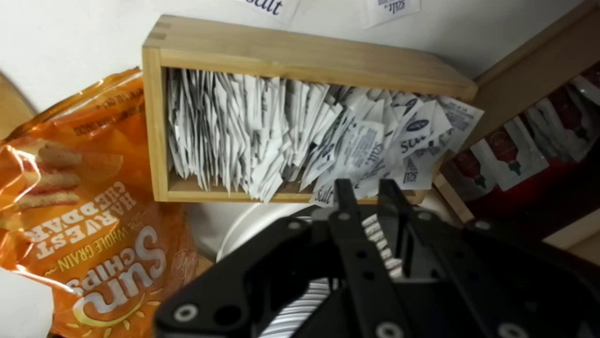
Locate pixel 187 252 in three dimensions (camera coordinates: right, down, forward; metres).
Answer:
(-0.085, 0.061, 0.255)

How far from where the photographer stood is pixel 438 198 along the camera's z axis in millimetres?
276

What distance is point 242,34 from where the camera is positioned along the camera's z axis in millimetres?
192

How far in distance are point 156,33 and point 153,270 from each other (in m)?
0.14

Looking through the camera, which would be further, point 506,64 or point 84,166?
point 506,64

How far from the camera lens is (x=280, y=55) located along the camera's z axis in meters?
0.17

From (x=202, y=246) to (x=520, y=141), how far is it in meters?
0.27

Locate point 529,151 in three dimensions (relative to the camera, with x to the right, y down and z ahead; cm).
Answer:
(17.1, -1.4, 26.0)

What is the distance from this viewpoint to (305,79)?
0.17m

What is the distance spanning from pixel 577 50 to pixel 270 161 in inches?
8.52

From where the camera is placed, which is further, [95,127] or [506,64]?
[506,64]

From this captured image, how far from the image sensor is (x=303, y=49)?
189 millimetres

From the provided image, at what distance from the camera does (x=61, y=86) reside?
208 millimetres

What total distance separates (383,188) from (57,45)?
0.20m

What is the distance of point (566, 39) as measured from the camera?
239 millimetres

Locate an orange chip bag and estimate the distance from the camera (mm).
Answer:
(102, 226), 193 mm

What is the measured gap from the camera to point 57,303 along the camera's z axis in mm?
192

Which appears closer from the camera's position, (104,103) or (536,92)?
(104,103)
